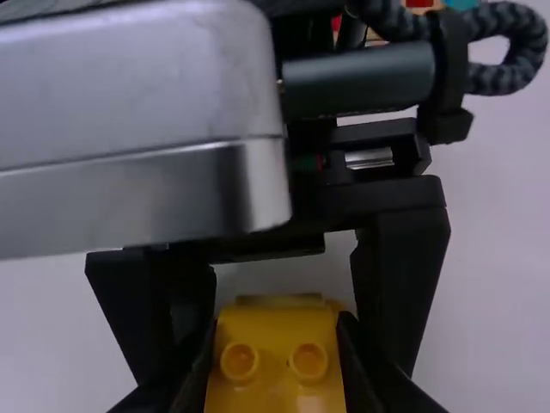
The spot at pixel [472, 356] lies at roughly 12.7 cm from the camera.
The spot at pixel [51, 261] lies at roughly 18.4 cm from the camera.
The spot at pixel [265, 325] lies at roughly 9.0 cm from the camera.
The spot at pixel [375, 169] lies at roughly 10.2 cm from the camera.
